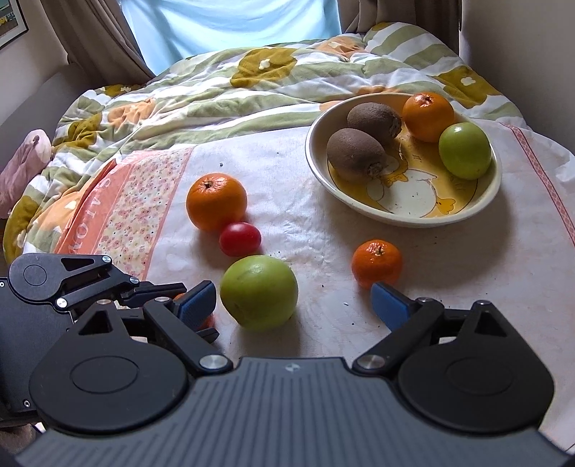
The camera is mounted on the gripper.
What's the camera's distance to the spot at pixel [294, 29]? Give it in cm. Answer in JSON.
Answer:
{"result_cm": 114.5}
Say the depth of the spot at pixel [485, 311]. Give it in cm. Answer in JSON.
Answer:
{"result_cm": 7.0}
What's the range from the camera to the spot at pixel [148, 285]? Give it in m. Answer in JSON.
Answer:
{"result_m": 0.173}
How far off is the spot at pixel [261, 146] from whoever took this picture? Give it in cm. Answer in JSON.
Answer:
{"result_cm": 31.6}
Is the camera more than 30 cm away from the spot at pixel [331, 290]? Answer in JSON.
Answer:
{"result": false}
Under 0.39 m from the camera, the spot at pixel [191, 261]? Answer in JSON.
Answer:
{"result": true}
